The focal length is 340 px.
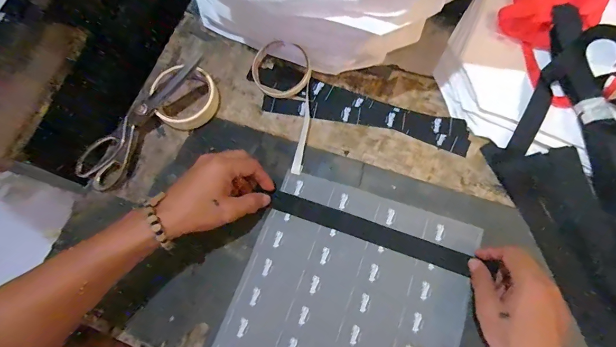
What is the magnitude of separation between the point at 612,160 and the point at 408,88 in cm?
26.1

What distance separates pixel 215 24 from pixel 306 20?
0.16 m

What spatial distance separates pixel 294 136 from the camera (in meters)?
0.48

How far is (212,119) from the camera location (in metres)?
0.50

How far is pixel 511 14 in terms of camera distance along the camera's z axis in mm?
429

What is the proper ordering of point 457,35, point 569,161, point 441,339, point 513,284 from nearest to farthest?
point 513,284 < point 441,339 < point 569,161 < point 457,35

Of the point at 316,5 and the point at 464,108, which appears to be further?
the point at 464,108

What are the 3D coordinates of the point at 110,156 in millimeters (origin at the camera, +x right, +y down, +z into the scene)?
(-263, -22, 483)

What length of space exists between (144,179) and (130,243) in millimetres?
161

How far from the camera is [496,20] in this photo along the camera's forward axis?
43.4 centimetres

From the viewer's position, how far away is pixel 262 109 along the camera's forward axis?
0.49 m

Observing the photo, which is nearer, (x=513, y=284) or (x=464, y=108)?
(x=513, y=284)

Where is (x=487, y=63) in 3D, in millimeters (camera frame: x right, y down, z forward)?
(236, -144, 434)

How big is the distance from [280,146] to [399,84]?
19.0 centimetres

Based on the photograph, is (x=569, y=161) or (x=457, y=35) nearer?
(x=569, y=161)

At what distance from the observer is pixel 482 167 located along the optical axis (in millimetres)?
427

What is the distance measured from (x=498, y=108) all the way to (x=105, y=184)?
1.712ft

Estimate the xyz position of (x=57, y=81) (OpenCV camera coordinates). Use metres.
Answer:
(-0.323, -0.119, 0.475)

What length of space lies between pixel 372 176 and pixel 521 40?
0.27 m

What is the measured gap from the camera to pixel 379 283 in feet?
1.30

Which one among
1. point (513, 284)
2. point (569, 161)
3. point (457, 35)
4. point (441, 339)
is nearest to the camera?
point (513, 284)

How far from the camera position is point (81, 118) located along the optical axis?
0.57 meters

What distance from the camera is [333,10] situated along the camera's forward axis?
377 mm
